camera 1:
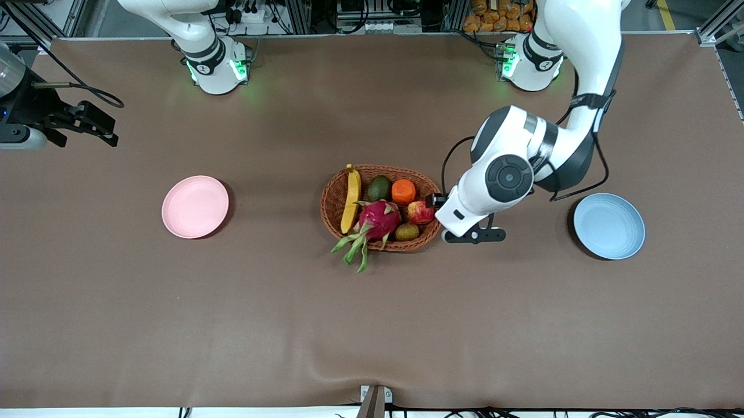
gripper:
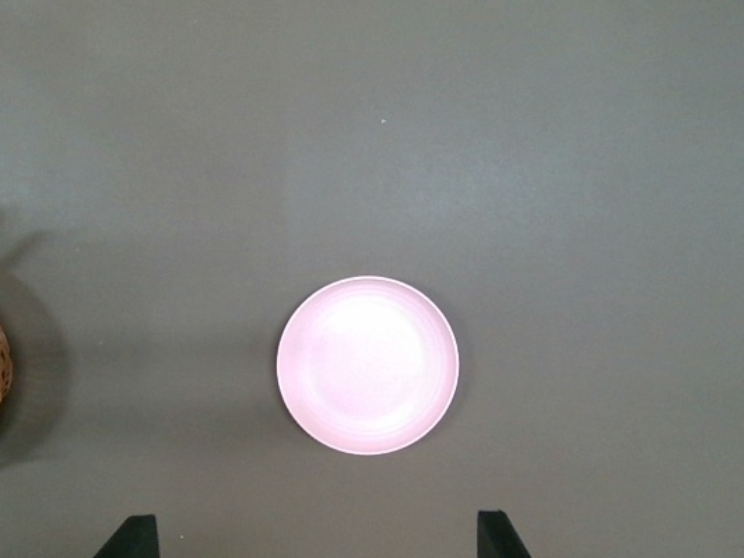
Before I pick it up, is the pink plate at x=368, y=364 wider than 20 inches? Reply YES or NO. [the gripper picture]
NO.
